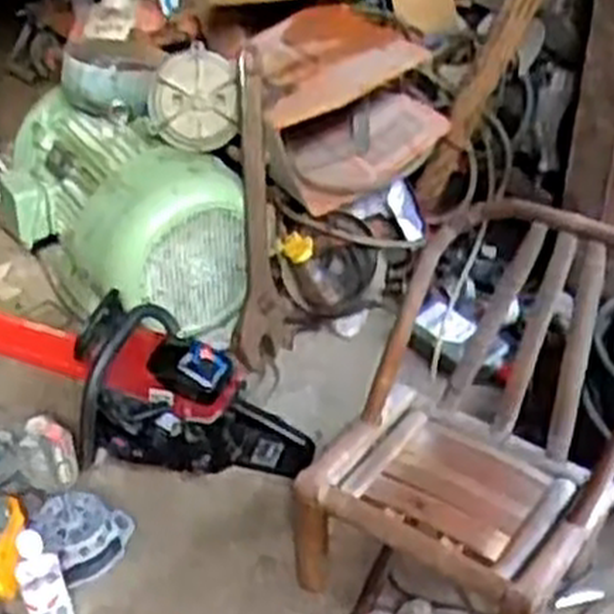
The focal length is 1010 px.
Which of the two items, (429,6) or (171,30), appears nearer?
(429,6)

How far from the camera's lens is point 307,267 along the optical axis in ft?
5.114

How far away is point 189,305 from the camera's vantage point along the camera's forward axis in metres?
1.545

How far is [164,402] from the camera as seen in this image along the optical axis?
1429 mm

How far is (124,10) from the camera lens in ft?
5.290

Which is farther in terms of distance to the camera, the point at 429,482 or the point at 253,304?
the point at 253,304

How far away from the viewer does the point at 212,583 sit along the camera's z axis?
134.4 centimetres

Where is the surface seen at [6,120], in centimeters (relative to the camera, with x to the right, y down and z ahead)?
(-54.1, -33.6, 178.4)

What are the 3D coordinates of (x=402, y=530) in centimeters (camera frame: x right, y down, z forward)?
(11.6, 27.3, 124.9)

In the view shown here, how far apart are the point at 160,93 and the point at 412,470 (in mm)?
614

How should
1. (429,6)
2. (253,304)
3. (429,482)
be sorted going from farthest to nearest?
(253,304) > (429,6) > (429,482)

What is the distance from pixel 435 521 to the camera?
4.124ft

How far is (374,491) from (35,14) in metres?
0.981

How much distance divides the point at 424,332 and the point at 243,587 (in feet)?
1.568

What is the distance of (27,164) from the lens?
1505 mm

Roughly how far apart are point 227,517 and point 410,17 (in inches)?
29.92

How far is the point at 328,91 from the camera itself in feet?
4.480

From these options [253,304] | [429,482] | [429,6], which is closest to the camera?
[429,482]

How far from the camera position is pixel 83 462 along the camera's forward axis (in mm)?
1458

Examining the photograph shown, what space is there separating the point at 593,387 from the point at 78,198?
0.785 m

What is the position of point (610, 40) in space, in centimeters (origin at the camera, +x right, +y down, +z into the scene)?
(34.7, -30.8, 122.3)

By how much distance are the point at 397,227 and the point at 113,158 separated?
1.463 ft

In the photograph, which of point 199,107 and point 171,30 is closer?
point 199,107
